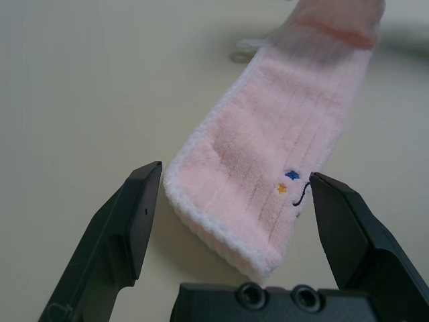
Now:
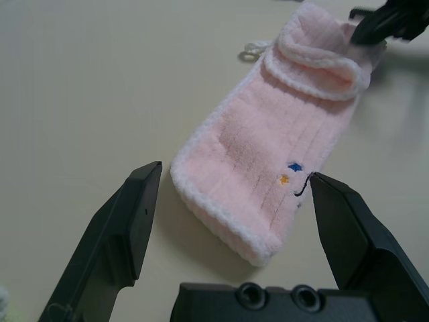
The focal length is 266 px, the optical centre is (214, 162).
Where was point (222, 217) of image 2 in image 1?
[220, 233]
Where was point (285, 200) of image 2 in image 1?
[284, 211]
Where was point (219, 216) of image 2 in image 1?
[216, 232]
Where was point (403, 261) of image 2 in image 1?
on the gripper
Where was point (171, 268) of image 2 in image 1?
[166, 286]
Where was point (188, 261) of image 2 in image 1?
[184, 277]
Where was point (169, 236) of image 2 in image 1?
[164, 251]
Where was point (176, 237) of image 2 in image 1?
[171, 252]
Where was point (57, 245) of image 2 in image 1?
[43, 266]
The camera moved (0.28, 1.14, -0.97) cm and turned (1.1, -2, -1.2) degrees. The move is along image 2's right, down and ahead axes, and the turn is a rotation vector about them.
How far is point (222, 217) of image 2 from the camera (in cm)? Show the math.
Same point in image 1: (220, 233)
Lens distortion: small
With the camera's turn undone = (220, 233) rotated by (-1.1, 2, 1.2) degrees = (228, 239)
Parallax in y = 239 − 217 = 22 px
Pixels from centre = 239 − 162 = 77 px
Depth = (focal length × move down − pixels from centre × move ahead) / parallax = (266 × 1.14 − 77 × (-0.97)) / 22 = (303.24 − (-74.69)) / 22 = 377.93 / 22 = 17.2 cm
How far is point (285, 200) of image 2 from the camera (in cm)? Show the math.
Same point in image 1: (284, 211)
Lens distortion: small
With the camera's turn undone = (284, 211) rotated by (-1.1, 2, 1.2) degrees = (293, 218)
Parallax in y = 218 − 200 = 18 px
Pixels from centre = 218 − 162 = 56 px
Depth = (focal length × move down − pixels from centre × move ahead) / parallax = (266 × 1.14 − 56 × (-0.97)) / 18 = (303.24 − (-54.32)) / 18 = 357.56 / 18 = 19.9 cm
